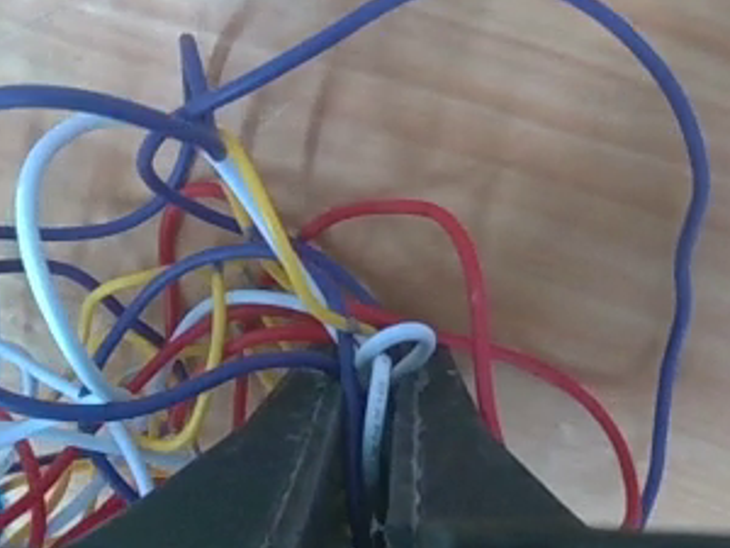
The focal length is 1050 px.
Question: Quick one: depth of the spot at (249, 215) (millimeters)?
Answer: ~142 mm.

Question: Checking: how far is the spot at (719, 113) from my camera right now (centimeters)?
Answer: ~12.5 cm.

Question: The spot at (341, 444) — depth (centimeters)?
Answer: ~11.4 cm.

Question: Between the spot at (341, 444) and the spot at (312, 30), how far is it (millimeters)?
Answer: ~53 mm.

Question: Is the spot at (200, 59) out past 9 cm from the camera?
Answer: Yes.

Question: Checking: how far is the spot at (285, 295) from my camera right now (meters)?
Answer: ~0.145 m.

